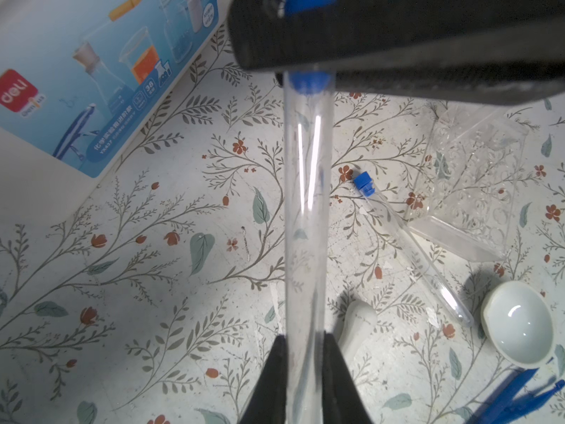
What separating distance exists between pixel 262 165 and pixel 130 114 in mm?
110

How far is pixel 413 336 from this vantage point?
0.661 ft

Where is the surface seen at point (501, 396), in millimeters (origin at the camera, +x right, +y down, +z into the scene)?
(191, 150, 190)

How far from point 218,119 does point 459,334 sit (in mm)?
294

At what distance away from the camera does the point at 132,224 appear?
211mm

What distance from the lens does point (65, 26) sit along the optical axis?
131mm

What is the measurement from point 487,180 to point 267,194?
23.7cm

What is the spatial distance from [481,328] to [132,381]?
297 mm

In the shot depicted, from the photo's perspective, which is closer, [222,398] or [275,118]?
[222,398]

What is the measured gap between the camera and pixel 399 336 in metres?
0.201

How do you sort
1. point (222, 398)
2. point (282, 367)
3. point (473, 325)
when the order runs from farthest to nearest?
point (473, 325)
point (222, 398)
point (282, 367)

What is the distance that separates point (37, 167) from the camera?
15.7cm

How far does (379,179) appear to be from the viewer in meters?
0.234

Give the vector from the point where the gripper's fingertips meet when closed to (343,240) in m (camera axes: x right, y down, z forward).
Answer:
(0.050, -0.027, 0.124)

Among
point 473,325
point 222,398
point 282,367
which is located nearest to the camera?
point 282,367

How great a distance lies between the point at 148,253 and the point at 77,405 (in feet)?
0.345

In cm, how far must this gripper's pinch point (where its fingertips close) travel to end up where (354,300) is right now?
12.8

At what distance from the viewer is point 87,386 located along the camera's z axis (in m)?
0.185

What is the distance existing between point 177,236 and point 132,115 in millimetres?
97

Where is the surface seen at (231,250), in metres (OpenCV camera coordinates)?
(-0.043, 0.031, 0.211)

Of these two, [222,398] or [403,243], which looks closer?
[222,398]

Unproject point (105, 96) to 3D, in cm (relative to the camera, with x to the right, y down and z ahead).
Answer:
(-11.8, -7.3, 17.2)

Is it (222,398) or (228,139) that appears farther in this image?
(228,139)

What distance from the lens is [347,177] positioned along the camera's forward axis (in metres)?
0.232

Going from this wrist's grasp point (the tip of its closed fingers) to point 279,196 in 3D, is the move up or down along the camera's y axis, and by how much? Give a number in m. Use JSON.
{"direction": "up", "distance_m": 0.064}

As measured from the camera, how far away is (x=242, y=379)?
18.9cm

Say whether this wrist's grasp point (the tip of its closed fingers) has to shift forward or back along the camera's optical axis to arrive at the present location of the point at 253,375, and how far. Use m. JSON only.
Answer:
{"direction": "forward", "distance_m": 0.096}
